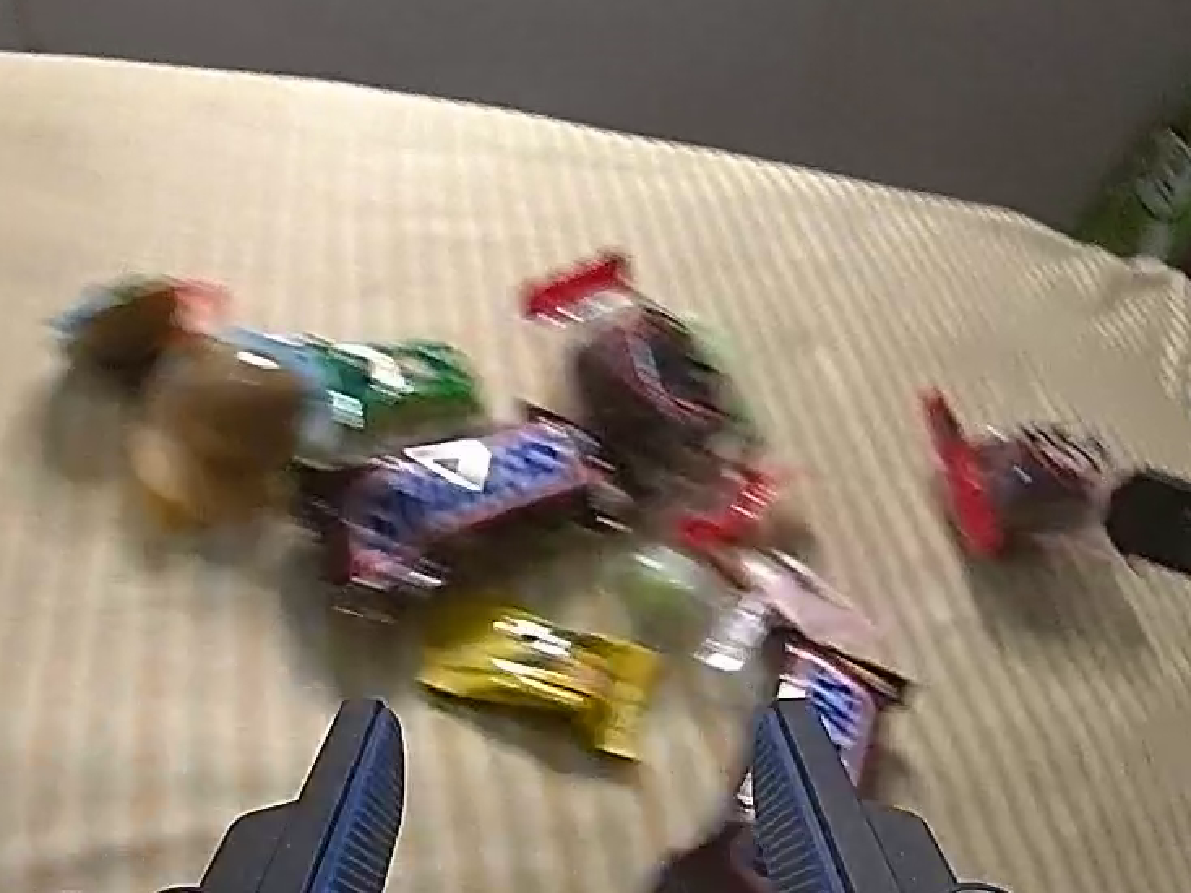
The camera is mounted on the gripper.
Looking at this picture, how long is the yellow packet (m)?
about 0.048 m
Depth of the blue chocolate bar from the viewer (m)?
about 0.209 m
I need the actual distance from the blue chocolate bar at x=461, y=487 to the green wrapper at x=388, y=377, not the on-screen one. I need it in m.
about 0.044 m
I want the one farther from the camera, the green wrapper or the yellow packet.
the green wrapper
